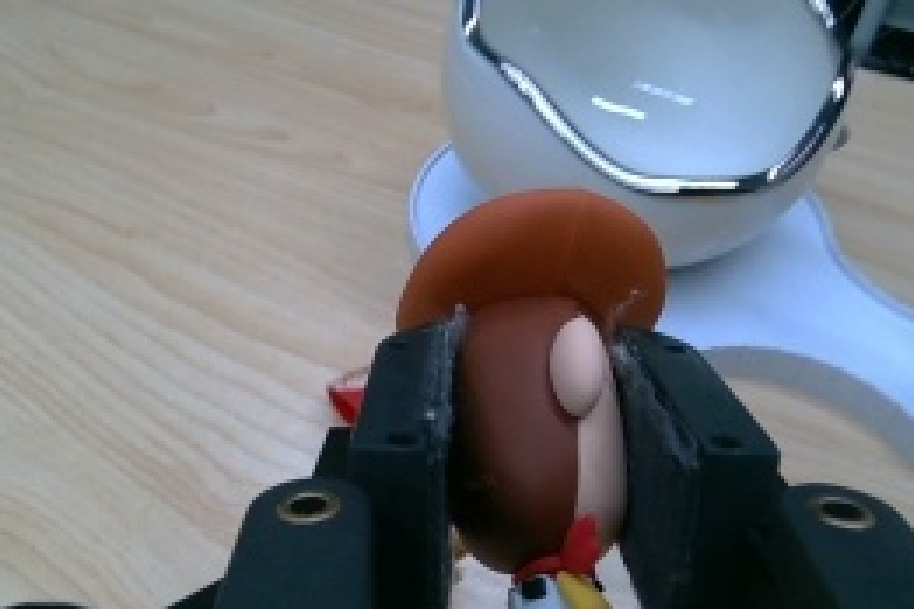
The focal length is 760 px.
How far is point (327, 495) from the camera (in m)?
0.07
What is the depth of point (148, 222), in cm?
32.3
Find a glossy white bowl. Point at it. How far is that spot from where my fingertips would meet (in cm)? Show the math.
Where the fingertips would meet: pixel (527, 422), depth ≈ 11.2 cm
Glossy white bowl: pixel (646, 64), depth ≈ 30.3 cm
Forward = object depth − fingertip depth = 30.3 − 11.2 = 19.1 cm
Right of the fingertips ≈ 6.3 cm
Down from the fingertips ≈ -12.9 cm
Straight-line distance = √(forward² + right² + down²) = √(19.1² + 6.3² + (-12.9)²) = 23.9 cm
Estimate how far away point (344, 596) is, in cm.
6.0
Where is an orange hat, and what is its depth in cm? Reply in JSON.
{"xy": [548, 243], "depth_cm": 9.8}
